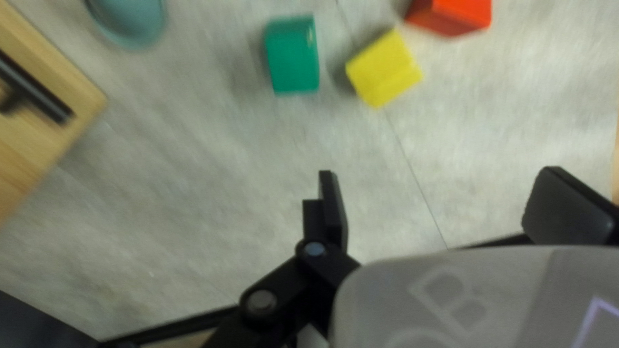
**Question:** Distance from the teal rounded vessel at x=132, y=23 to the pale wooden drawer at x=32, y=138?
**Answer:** Close to 98 millimetres.

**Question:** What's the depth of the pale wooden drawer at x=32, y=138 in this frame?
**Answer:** About 219 millimetres from the camera.

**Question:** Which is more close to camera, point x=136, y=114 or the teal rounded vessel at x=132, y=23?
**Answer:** The teal rounded vessel at x=132, y=23 is closest.

